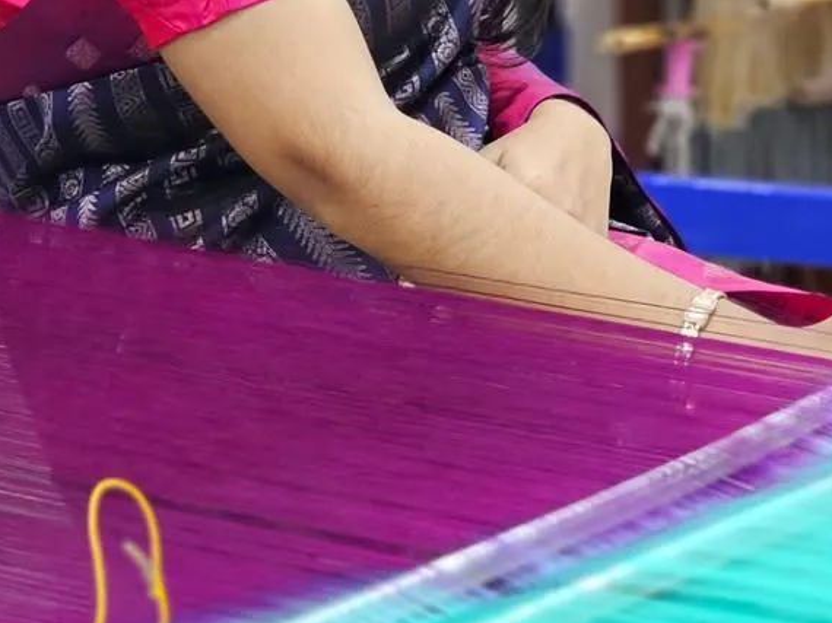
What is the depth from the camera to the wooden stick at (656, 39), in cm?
347.1
